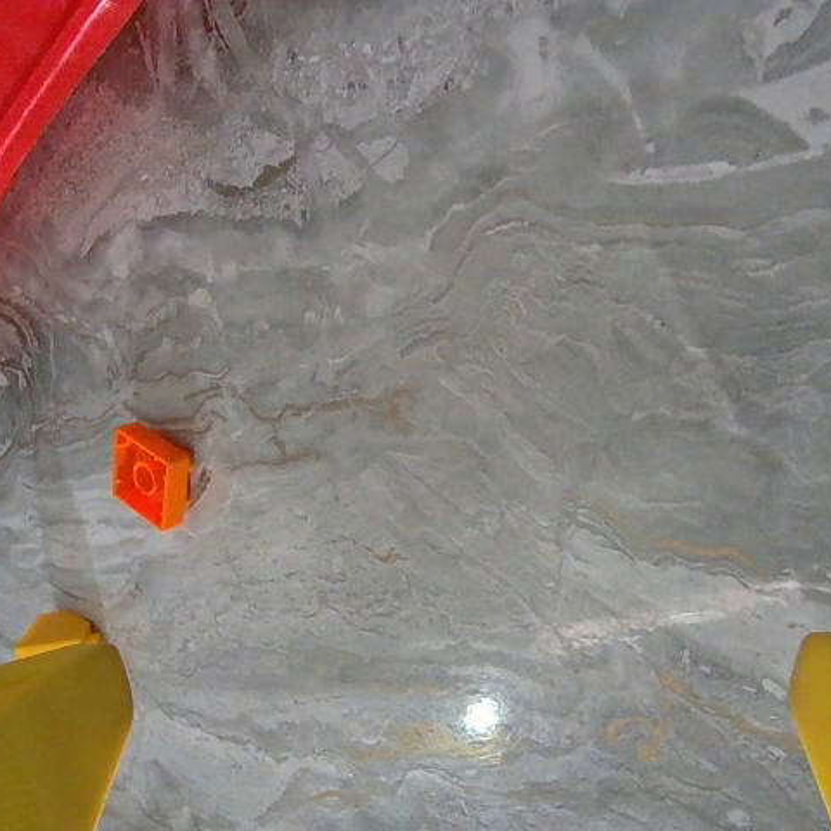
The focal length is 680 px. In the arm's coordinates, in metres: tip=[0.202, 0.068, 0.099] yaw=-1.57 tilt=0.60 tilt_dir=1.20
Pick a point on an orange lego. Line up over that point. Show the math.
Orange lego: at (149, 466)
Spot straight below the gripper: (652, 488)
Error right in the image: about -0.184 m
Error up in the image: about -0.019 m, after correcting for the viewing angle (in raw pixels, the point is above the landing spot)
Image right, in the arm's axes = (cos(yaw), sin(yaw)) = (cos(-1.57), sin(-1.57)) = (0.001, -1.000)
Image up, in the arm's axes = (-sin(yaw), cos(yaw)) = (1.000, 0.001)
Move = error right * image right + error up * image up = -0.184 * (0.001, -1.000) + (-0.019) * (1.000, 0.001) = (-0.019, 0.184) m
Goal = tip + move = (0.202, 0.068) + (-0.019, 0.184) = (0.183, 0.252) m
Distance to move = sqrt((-0.019)^2 + 0.184^2) = 0.185 m
Lined up before the move (within 0.02 m)? 0.185 >= 0.02, so no
